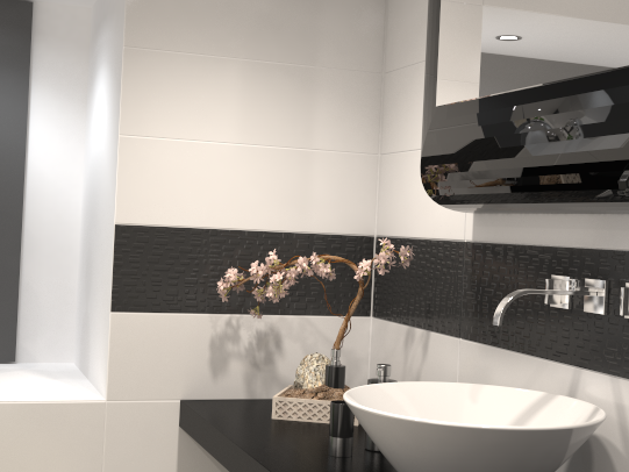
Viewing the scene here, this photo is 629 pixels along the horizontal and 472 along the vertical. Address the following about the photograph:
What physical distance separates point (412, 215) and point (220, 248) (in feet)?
2.08

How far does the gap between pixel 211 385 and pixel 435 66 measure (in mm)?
1356

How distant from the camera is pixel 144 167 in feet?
10.8

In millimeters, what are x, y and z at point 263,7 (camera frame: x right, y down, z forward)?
(-169, -755, 3397)

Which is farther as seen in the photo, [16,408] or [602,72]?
[16,408]

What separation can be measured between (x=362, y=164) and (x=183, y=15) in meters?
0.78

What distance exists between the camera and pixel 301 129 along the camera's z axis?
3452 millimetres

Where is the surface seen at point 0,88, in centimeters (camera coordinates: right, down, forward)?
(-119, -56, 390)

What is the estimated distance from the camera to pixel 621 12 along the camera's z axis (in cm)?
188

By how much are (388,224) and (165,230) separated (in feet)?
2.44

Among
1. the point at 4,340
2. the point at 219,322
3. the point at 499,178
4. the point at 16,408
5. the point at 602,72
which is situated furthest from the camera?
the point at 4,340

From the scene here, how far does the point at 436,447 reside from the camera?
6.62 feet

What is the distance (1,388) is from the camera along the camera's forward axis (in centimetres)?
337

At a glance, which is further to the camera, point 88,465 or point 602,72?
point 88,465

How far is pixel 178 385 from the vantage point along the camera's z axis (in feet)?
10.9

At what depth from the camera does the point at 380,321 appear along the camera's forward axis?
348 centimetres

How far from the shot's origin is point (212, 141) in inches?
132

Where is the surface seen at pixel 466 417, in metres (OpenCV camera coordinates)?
(0.36, 0.43, 2.44)

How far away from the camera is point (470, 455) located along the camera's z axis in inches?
79.0

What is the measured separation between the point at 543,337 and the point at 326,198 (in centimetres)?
114

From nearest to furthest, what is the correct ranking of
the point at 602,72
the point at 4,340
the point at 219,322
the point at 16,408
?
1. the point at 602,72
2. the point at 16,408
3. the point at 219,322
4. the point at 4,340

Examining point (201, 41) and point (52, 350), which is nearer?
point (201, 41)

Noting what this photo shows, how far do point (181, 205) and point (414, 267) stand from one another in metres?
0.77
